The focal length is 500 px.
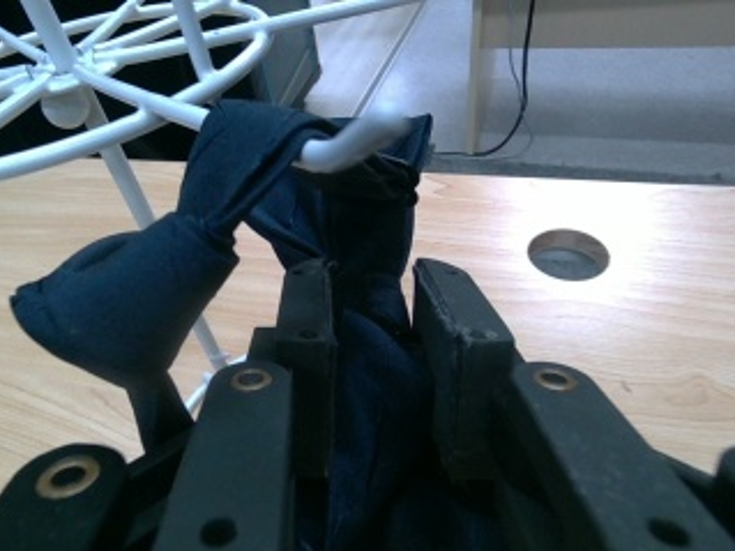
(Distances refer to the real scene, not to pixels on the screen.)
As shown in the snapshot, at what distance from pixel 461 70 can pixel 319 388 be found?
6.781 ft

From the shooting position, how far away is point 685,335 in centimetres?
28.4

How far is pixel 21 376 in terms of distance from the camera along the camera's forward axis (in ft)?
1.002

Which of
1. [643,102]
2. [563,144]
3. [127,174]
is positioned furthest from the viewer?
[643,102]

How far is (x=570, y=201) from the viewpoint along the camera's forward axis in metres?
0.373

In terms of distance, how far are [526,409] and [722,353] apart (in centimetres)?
26.7

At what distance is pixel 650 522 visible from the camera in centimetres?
4.9

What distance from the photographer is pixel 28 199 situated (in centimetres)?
45.5

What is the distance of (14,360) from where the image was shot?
31.5 cm

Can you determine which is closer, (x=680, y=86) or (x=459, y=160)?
(x=459, y=160)

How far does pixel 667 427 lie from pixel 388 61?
2.077 metres

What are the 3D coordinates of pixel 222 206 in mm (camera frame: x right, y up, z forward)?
(-22, 11, 75)

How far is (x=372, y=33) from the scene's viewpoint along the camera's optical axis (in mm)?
2327

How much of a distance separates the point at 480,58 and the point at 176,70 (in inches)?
31.10

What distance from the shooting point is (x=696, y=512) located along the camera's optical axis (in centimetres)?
5.0

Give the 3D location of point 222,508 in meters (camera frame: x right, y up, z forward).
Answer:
(-0.014, -0.023, 0.049)

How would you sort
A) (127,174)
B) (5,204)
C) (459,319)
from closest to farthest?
1. (459,319)
2. (127,174)
3. (5,204)

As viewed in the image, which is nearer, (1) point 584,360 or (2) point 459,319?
(2) point 459,319

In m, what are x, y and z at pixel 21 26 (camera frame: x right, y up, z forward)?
(-0.743, 0.536, 1.020)

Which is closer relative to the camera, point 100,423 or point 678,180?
point 100,423

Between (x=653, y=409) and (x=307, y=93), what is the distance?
6.152 feet

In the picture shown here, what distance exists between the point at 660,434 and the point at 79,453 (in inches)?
10.29

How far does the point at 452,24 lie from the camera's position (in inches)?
90.05
